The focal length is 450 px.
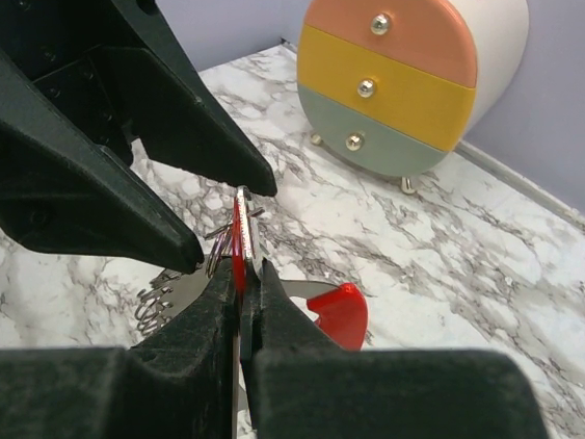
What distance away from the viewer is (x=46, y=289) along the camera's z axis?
0.466 m

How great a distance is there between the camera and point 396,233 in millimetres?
555

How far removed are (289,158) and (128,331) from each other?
1.055ft

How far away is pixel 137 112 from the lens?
172mm

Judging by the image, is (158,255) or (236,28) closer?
(158,255)

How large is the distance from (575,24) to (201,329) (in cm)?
60.1

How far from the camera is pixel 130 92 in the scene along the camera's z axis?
166mm

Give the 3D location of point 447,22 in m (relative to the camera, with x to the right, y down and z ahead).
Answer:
(0.149, -0.190, 0.438)

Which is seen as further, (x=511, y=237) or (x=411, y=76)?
(x=511, y=237)

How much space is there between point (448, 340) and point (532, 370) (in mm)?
80

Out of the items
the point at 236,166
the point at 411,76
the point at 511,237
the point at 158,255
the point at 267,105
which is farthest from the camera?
the point at 267,105

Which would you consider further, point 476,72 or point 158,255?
point 476,72

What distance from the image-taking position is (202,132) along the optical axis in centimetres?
15.7

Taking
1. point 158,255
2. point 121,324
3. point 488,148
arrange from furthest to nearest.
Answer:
point 488,148 > point 121,324 > point 158,255

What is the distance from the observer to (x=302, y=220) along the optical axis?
0.561 metres

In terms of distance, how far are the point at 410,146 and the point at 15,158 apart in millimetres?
461

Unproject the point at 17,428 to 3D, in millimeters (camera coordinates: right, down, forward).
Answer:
(-19, 14, 30)

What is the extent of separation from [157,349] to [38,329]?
436 millimetres

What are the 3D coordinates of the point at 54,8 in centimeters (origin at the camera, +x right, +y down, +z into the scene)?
(-8.4, -7.4, 15.1)

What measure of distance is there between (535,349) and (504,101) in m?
0.334

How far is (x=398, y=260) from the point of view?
52.7cm

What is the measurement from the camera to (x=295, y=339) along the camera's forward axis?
0.082 meters

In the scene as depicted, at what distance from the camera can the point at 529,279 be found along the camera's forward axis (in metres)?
0.521
